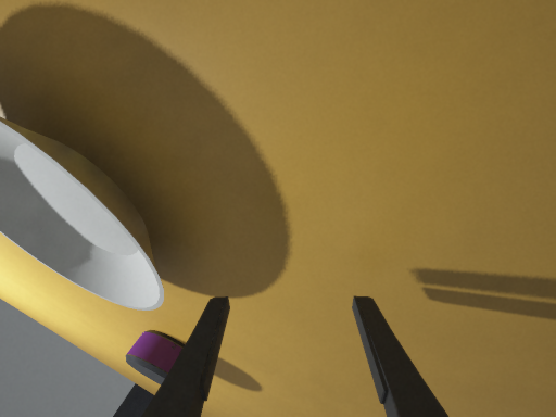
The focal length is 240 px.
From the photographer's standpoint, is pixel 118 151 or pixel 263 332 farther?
pixel 263 332

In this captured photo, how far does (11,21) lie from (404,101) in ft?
0.430

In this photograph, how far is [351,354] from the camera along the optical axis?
15.0cm

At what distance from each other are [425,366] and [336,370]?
66mm

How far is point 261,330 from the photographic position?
0.578ft

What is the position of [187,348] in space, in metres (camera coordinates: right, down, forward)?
(-0.030, 0.046, 0.079)

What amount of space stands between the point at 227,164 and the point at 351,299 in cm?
8.3

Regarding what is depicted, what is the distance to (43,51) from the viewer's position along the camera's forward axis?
87 millimetres

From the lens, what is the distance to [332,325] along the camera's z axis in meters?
0.136

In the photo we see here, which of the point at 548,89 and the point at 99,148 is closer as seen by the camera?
the point at 548,89

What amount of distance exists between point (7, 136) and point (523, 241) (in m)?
0.213

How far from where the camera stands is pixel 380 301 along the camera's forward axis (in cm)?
10.8

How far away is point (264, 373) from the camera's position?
24.0cm

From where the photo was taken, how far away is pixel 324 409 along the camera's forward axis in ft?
0.810

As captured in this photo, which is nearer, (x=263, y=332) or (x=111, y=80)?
(x=111, y=80)

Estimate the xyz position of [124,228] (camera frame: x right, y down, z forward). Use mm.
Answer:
(-62, 8, 98)

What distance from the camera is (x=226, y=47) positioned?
65mm
